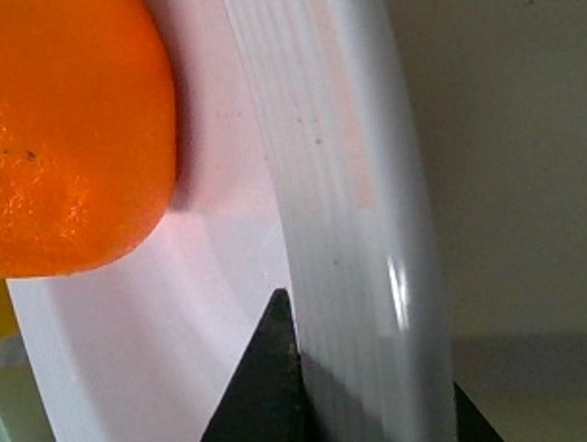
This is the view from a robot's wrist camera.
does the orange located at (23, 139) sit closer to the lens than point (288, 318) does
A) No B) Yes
A) No
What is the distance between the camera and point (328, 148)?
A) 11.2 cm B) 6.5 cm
B) 6.5 cm
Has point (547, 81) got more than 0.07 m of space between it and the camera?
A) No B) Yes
B) Yes
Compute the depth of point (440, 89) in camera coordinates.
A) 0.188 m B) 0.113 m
B) 0.113 m
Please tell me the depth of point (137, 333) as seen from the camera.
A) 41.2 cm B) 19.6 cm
B) 19.6 cm
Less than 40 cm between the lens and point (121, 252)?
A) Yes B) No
A) Yes
